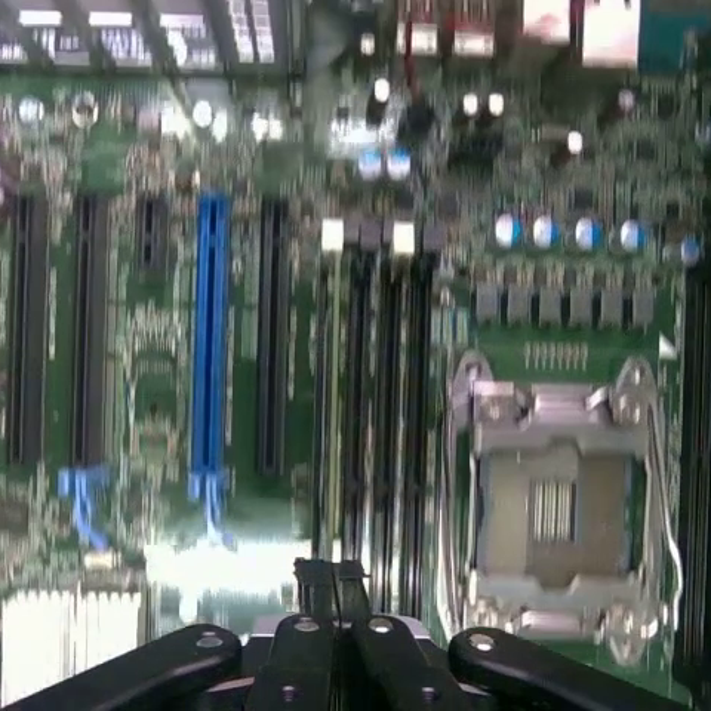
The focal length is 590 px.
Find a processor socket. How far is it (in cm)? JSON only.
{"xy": [572, 554], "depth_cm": 19.4}
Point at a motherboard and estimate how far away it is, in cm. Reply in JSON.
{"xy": [365, 317], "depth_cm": 19.5}
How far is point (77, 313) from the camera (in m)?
0.193
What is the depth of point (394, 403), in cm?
19.5
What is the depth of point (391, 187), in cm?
19.6
